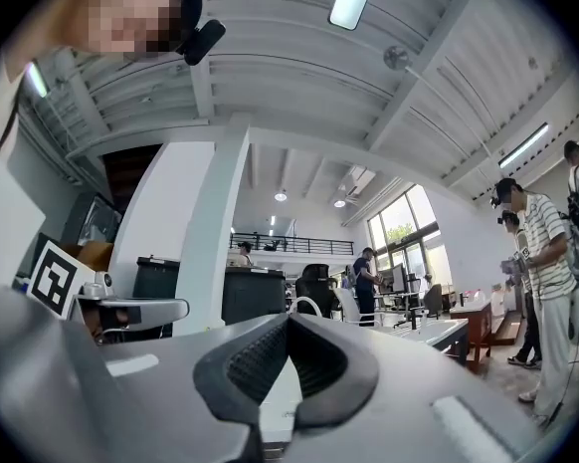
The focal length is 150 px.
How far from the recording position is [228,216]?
3.318ft

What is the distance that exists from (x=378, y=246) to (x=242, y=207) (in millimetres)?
6709

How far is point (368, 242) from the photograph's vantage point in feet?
21.456

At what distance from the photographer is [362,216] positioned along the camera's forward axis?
695.7 cm

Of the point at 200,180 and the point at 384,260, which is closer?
the point at 200,180

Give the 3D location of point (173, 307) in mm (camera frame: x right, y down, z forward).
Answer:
(-137, 88, 138)

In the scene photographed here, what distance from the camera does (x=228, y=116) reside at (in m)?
1.394

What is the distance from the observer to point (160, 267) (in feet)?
3.138

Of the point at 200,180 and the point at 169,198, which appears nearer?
the point at 169,198

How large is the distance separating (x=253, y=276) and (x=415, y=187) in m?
6.307

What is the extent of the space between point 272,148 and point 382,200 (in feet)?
16.513

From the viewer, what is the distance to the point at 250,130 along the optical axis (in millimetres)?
1407

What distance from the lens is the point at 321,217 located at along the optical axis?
7839 millimetres

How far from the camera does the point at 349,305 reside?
4.672 feet

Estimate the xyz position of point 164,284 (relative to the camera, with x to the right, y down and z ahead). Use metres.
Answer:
(-0.971, 0.400, 0.923)

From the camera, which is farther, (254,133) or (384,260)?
(384,260)

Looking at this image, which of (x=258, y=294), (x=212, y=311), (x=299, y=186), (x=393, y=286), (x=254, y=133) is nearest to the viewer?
(x=212, y=311)

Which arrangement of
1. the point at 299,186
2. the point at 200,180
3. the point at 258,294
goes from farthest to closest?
the point at 299,186 > the point at 200,180 > the point at 258,294

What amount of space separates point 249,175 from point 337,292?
22.256ft

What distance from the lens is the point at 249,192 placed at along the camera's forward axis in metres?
7.401

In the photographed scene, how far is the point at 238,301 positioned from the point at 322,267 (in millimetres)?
926

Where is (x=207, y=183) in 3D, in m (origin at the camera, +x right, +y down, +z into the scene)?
(-0.574, -0.341, 0.958)

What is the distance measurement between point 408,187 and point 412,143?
14.140 feet
